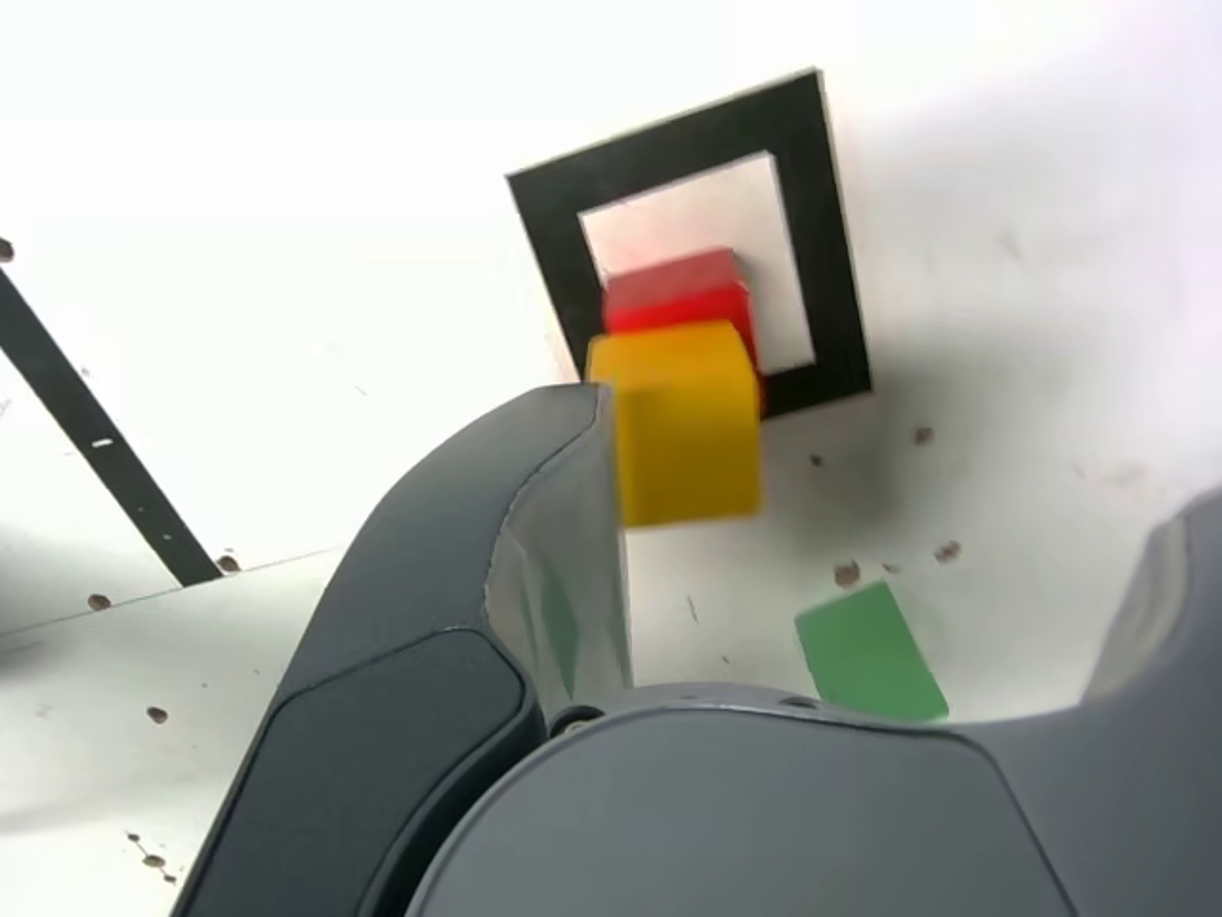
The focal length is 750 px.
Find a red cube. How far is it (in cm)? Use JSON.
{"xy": [674, 295], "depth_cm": 21.0}
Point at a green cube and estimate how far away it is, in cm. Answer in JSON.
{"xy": [871, 652], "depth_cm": 29.6}
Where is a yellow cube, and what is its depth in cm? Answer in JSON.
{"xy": [678, 419], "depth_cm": 17.9}
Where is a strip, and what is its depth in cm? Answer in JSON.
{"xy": [96, 442], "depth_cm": 27.8}
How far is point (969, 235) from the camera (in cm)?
23.6
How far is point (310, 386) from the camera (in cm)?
26.5
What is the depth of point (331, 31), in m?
0.212
